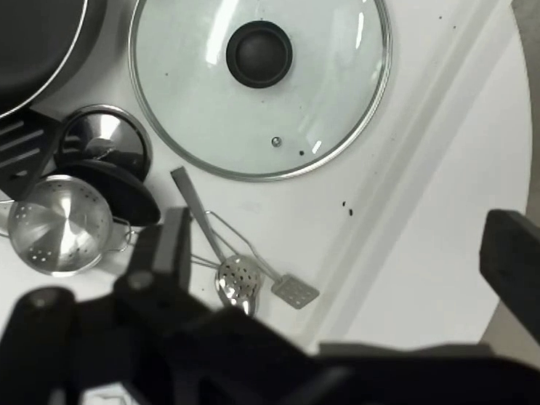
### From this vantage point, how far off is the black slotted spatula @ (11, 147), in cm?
~50.4 cm

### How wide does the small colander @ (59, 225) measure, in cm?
~10.1 cm

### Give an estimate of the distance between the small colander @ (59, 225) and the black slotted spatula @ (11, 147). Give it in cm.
~8.7 cm

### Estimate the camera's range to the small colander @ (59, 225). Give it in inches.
~19.8 in

